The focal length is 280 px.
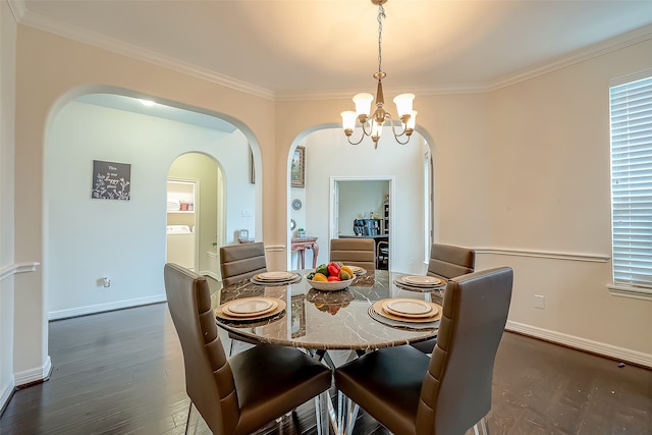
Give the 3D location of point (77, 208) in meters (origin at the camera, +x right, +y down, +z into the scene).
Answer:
(-2.95, -0.11, 3.28)

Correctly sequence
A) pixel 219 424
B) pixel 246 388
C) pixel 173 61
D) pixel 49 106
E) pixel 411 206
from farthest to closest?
pixel 411 206 > pixel 173 61 > pixel 49 106 > pixel 246 388 > pixel 219 424

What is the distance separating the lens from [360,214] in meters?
6.79

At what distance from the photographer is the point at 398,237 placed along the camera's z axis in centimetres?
519

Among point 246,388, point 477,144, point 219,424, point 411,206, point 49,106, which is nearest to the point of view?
point 219,424

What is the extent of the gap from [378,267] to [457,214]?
351 cm

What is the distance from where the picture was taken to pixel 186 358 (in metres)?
1.19

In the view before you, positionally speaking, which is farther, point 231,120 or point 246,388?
point 231,120

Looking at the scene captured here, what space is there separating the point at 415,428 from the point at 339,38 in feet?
8.06

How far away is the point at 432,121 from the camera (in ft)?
9.88

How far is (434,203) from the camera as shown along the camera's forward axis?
125 inches

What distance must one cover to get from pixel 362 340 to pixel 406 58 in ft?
7.93

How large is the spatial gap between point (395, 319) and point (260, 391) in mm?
651

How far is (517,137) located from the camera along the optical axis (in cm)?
279

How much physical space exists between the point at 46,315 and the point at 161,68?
2.19 meters

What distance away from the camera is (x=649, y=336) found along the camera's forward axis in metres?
2.13

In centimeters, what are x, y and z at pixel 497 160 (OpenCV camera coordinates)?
(181, -60, 291)

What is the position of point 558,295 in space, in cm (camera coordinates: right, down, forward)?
(217, 73, 256)

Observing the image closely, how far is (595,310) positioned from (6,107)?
15.2 feet

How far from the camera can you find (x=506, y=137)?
285 centimetres

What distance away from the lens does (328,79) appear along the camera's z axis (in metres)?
2.85

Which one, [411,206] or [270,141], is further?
[411,206]

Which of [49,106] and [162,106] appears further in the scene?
[162,106]
